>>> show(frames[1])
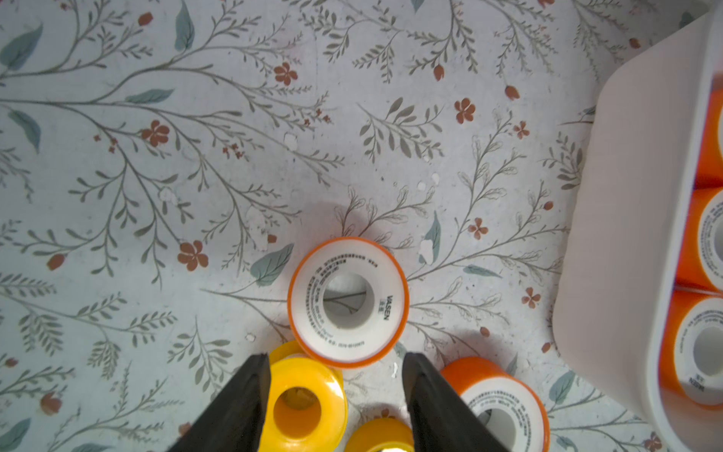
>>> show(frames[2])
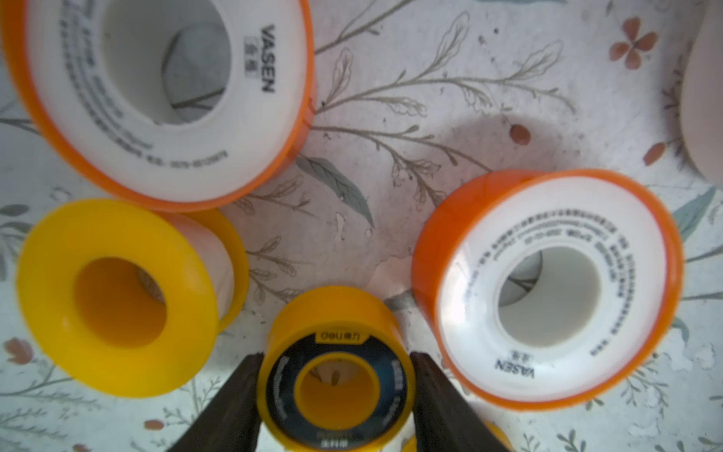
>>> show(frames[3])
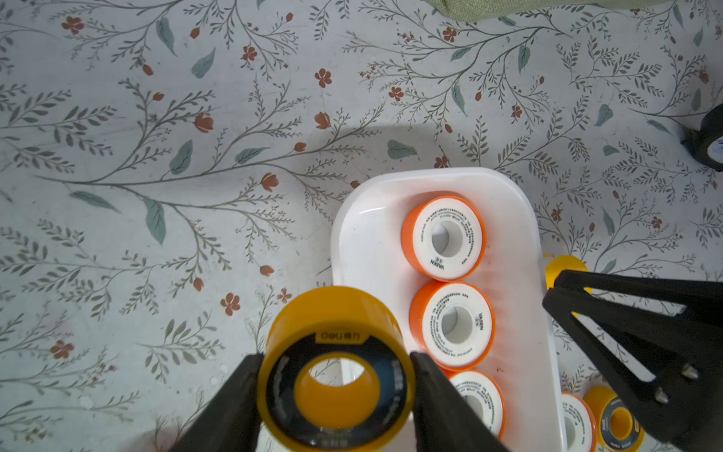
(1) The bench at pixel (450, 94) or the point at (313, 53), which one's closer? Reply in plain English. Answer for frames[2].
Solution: Comparing how far the point at (313, 53) and the bench at pixel (450, 94) are from the camera, the nearer is the point at (313, 53).
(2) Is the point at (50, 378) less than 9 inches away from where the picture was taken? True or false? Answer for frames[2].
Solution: True
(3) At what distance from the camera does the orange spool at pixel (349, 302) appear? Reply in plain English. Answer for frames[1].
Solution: Along the camera's viewing axis, the orange spool at pixel (349, 302) is 6.7 inches out.
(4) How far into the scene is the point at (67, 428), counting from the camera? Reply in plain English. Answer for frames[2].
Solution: The point at (67, 428) lies at roughly 4.0 inches from the camera.
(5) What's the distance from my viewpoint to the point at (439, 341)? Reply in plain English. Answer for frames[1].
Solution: The photo places the point at (439, 341) at a depth of 7.2 inches.
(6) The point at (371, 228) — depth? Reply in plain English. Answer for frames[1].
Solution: The point at (371, 228) lies at roughly 6.8 inches from the camera.
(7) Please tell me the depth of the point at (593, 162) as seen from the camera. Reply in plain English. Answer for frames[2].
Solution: Relative to the camera, the point at (593, 162) sits at a depth of 3.7 inches.
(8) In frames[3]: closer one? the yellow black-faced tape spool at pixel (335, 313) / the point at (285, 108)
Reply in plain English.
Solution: Between the yellow black-faced tape spool at pixel (335, 313) and the point at (285, 108), the one more in the foreground is the yellow black-faced tape spool at pixel (335, 313).
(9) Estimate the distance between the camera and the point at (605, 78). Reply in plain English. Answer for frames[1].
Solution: The depth of the point at (605, 78) is 7.9 inches.
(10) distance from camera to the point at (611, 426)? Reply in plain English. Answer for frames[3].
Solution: Relative to the camera, the point at (611, 426) sits at a depth of 10.8 inches.
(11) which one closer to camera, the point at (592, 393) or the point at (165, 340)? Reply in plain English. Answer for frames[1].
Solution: Weighing the point at (592, 393) against the point at (165, 340) for camera distance, the nearer is the point at (165, 340).
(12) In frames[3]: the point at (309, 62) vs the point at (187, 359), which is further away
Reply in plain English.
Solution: Between the point at (309, 62) and the point at (187, 359), the one lying at greater depth is the point at (309, 62).
